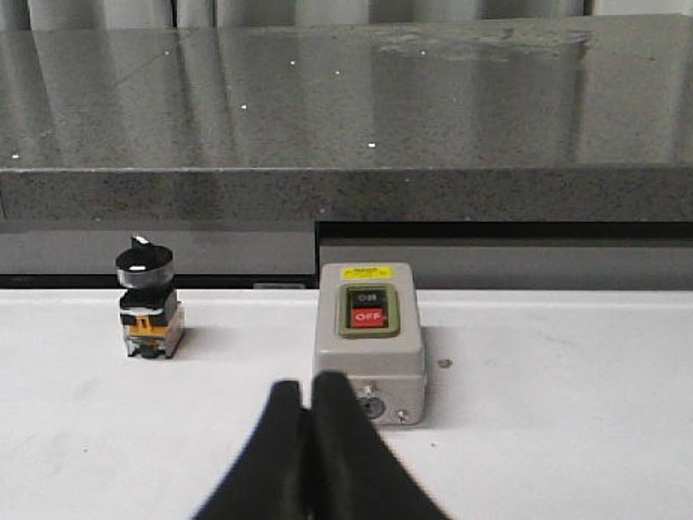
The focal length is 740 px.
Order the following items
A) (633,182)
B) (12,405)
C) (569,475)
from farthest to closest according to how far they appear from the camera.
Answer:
1. (633,182)
2. (12,405)
3. (569,475)

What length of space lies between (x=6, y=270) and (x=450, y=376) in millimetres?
344

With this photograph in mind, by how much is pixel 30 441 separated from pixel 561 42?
0.729 meters

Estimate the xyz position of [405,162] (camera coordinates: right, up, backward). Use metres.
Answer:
(0.040, 0.066, -0.503)

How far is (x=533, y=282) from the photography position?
1.776 feet

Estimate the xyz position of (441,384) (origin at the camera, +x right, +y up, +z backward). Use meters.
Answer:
(0.055, -0.072, -0.438)

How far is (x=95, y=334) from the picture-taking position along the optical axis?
1.606ft

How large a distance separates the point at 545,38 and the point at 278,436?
2.965 feet

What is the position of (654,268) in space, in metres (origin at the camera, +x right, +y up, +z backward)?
(0.214, -0.006, -0.532)

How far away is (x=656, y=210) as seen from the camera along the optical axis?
495mm

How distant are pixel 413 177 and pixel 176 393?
0.205 metres

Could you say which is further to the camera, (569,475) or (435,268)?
(435,268)

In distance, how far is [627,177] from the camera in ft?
1.591

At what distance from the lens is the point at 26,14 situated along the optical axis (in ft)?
3.566

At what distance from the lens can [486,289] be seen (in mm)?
538

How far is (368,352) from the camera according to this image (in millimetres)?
382

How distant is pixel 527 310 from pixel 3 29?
0.934 metres

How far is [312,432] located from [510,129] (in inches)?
19.90

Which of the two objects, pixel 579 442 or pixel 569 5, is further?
pixel 569 5

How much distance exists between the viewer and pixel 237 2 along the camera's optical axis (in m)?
1.059

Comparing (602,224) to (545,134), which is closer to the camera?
(602,224)

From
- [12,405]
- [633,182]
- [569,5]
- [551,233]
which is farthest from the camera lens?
[569,5]

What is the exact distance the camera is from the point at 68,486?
367mm
